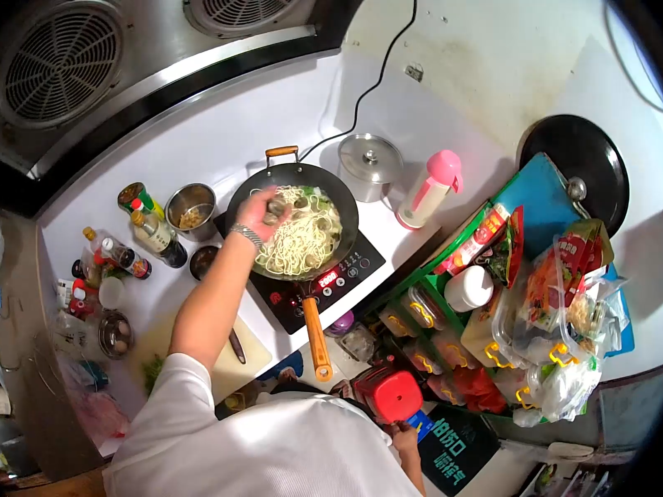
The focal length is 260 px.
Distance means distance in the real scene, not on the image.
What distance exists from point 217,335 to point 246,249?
157 millimetres

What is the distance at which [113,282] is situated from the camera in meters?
0.560

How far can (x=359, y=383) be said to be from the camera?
1259 mm

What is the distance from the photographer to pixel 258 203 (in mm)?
452

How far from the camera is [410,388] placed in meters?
1.043

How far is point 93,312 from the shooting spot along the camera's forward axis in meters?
0.520

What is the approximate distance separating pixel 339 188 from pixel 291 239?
18.2 cm

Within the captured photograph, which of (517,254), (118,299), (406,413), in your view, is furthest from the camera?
(406,413)

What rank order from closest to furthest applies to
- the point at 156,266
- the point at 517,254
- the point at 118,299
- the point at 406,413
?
1. the point at 517,254
2. the point at 118,299
3. the point at 156,266
4. the point at 406,413

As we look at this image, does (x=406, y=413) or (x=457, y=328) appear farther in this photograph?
(x=406, y=413)

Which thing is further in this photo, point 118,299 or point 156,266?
point 156,266

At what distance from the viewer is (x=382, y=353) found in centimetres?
124.6

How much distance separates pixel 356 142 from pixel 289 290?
537 mm

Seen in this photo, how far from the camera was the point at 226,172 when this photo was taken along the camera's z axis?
861mm

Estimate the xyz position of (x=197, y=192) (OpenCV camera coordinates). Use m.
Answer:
(-0.405, -0.175, 0.688)

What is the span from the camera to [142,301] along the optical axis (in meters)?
0.620

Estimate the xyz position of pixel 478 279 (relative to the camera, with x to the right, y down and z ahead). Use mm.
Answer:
(382, 77, 574)

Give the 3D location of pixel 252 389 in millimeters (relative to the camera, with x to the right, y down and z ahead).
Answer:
(-396, 738, 1136)

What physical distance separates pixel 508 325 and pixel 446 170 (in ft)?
1.413

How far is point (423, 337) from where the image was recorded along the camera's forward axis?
87.9 centimetres

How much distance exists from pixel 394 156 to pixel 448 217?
27.7 cm

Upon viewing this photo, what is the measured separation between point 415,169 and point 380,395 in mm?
950

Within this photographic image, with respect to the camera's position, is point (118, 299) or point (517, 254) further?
point (118, 299)
